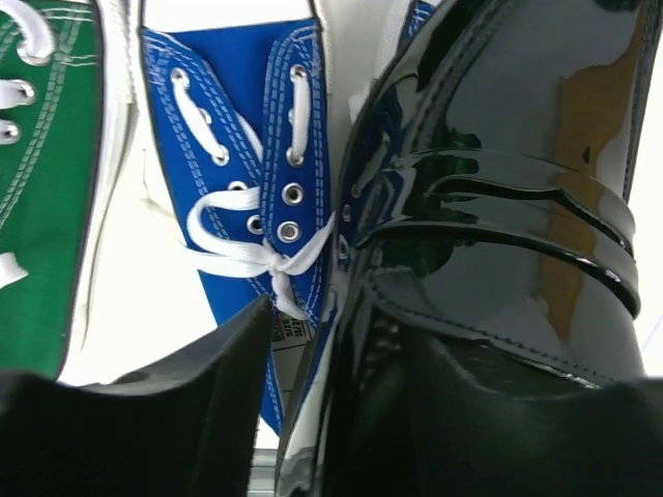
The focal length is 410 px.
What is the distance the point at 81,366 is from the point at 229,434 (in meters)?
0.237

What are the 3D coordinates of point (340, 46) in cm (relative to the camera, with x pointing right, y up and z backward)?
(0.1, 10.5, -20.8)

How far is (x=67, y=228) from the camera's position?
0.193 m

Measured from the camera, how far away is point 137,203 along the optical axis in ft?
0.727

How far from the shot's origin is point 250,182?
17.8 centimetres

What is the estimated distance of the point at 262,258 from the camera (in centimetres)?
17.9

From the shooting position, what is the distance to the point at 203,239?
17.3 cm

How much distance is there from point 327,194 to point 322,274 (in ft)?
0.120

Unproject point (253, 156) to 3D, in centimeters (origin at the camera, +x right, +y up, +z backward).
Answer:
(-3.6, 4.0, -17.5)

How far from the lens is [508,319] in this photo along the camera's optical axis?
0.097 meters

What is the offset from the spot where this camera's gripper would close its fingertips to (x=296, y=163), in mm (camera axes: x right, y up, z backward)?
(-15, 55, -21)

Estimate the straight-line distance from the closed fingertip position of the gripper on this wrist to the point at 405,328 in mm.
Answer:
49

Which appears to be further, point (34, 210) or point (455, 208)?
point (34, 210)

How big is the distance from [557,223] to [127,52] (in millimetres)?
187

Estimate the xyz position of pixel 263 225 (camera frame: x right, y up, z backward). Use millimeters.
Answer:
(-32, 11, -175)

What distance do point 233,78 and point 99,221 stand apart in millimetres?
107

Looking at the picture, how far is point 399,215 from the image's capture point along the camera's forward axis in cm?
11.9

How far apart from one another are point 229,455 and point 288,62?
148 millimetres

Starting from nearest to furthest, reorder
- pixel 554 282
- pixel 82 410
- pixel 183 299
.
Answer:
pixel 82 410, pixel 554 282, pixel 183 299

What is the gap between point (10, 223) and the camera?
0.575ft

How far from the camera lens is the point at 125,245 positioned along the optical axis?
0.230 m

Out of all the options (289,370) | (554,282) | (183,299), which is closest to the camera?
(554,282)

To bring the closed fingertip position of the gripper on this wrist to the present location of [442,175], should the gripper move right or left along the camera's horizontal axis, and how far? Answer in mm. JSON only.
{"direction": "right", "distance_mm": 33}

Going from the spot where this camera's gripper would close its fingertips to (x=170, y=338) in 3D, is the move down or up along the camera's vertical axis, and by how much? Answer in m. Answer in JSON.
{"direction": "down", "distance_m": 0.036}

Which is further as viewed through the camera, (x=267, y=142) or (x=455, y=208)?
(x=267, y=142)

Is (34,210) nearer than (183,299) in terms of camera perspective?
Yes

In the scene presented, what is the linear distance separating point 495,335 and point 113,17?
19.5cm
